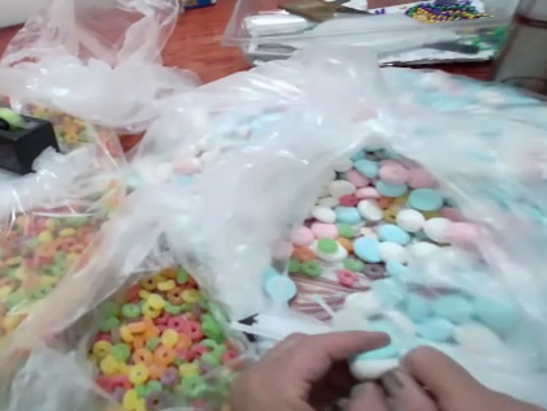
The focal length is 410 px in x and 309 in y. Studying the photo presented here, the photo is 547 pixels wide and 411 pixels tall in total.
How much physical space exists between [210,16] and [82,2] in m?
0.36

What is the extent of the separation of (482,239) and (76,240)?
0.34 meters

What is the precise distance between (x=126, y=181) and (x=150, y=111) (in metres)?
0.11

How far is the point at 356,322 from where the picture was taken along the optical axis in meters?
0.41

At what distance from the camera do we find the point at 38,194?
36.2 centimetres

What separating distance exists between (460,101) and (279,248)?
0.28 m

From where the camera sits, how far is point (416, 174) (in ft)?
1.48

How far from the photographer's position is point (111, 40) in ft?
1.88

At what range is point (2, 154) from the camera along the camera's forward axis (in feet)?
1.39

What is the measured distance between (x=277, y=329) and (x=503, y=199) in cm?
22.6

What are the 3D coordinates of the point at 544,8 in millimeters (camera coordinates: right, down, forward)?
(262, -257, 442)

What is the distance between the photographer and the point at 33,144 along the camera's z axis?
375mm

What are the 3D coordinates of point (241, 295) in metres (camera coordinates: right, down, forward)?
(-0.032, 0.096, 0.395)

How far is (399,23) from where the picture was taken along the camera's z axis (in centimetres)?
58.1

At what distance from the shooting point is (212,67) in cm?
67.9

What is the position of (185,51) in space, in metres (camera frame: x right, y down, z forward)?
(-0.152, -0.379, 0.713)

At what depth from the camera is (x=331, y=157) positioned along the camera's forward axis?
42.7 centimetres
